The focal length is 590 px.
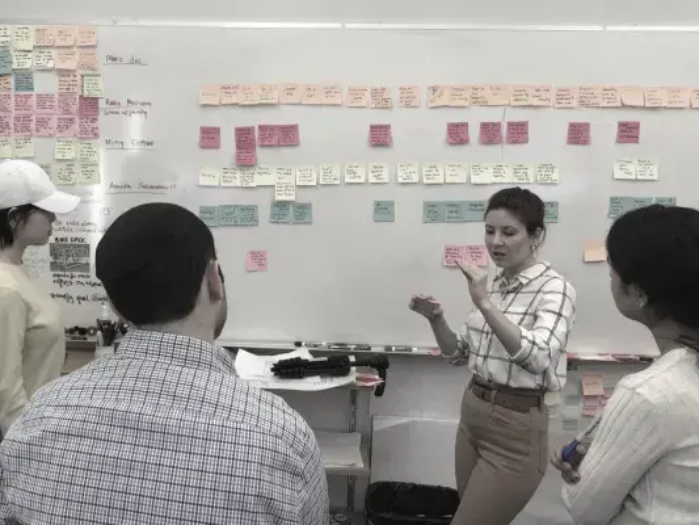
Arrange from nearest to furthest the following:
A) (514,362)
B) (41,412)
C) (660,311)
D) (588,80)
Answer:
(41,412)
(660,311)
(514,362)
(588,80)

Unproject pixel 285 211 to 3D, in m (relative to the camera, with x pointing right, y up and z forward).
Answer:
(-0.29, 0.22, 2.63)

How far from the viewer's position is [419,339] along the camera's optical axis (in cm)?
268

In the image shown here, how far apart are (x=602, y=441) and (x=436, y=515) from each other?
5.60ft

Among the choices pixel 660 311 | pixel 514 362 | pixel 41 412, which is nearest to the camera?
pixel 41 412

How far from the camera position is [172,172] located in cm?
264

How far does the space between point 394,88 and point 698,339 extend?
5.92 feet

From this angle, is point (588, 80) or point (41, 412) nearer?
point (41, 412)

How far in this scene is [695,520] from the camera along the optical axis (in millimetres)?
1030

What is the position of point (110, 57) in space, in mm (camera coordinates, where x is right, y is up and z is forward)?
(-1061, 912, 2609)

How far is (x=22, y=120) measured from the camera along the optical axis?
2634 millimetres

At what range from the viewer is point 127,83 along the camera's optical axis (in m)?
2.61

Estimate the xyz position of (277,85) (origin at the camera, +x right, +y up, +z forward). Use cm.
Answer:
(-32, 78, 260)

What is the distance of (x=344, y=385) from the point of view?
2.34 m

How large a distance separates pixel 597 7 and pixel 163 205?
237 cm

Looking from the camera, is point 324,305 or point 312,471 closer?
point 312,471

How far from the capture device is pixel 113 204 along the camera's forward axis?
2.66 metres

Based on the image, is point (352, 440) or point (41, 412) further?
point (352, 440)

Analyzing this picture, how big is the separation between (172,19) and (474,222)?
5.31 ft

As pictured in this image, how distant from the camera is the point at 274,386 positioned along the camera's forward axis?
2.29 metres

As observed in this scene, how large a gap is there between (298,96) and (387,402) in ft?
4.74

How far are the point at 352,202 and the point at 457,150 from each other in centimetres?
51

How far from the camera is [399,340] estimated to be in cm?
268
